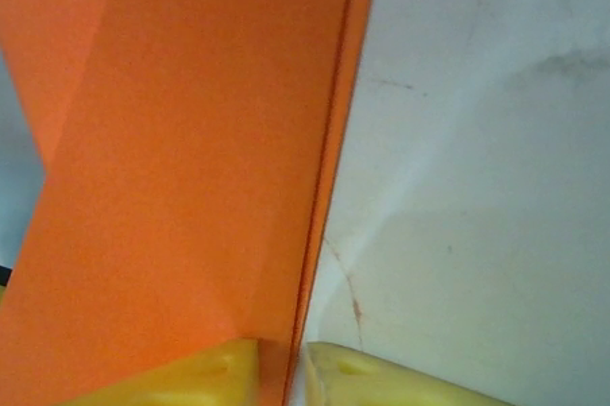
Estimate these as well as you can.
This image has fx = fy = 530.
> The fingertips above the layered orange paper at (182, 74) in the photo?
No.
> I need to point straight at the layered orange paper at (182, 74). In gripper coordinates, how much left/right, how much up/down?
Move 0.016 meters to the left and 0.050 meters up.
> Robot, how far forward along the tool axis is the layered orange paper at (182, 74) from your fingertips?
0.009 meters ahead.
